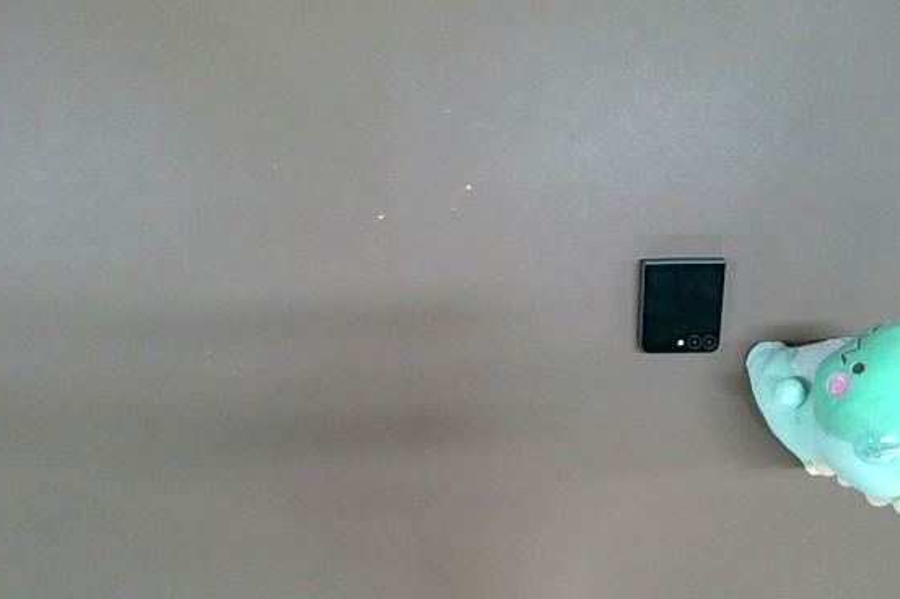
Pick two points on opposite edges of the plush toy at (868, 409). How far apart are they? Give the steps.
True span ~ 12.6 cm
Endpoints: (857, 334), (884, 505)
Span in the image = sqrt((884 - 857)**2 + (505 - 334)**2) = 173 px
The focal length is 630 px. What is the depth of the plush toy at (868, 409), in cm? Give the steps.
Distance from the camera = focal length * true span / span in the image = 630 * 12.6 / 173 = 45.9 cm
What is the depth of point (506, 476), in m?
0.617
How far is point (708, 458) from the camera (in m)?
0.608
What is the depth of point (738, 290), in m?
0.561
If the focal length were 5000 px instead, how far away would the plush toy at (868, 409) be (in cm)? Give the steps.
Distance from the camera = focal length * true span / span in the image = 5000 * 12.6 / 173 = 364.2 cm
